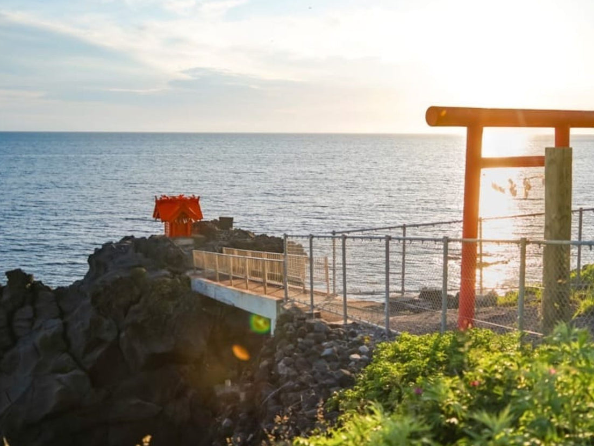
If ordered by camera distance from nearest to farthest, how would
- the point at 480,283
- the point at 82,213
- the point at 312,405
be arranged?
the point at 312,405 < the point at 480,283 < the point at 82,213

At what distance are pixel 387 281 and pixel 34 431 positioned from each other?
11.2 m

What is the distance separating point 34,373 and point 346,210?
52.4 m

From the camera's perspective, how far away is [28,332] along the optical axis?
829 inches

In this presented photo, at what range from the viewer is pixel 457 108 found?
11089 mm

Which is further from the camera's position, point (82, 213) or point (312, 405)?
point (82, 213)

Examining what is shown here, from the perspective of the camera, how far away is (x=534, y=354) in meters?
6.49

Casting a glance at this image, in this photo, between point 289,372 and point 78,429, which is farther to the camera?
point 78,429

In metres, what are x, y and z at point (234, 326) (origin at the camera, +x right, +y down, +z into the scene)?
(-1.86, 3.08, 20.01)

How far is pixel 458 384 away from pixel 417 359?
3.04 m

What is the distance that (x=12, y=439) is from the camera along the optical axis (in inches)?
711

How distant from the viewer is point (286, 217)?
65273 millimetres

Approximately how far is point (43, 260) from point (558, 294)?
43.0 m

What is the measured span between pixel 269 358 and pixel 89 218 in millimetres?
57026

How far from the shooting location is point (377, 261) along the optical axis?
40.8 meters

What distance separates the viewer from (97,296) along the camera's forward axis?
66.2 ft

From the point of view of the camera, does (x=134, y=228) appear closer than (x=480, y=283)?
No

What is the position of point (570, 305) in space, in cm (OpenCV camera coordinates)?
(447, 135, 1074)

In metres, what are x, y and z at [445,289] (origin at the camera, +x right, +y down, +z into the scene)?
(2.48, 1.10, 11.00)

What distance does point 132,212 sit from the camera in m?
71.1

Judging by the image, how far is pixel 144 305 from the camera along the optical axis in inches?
776

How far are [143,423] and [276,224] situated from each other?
4279cm

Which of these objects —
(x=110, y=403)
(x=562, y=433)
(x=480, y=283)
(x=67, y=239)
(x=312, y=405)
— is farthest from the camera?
(x=67, y=239)
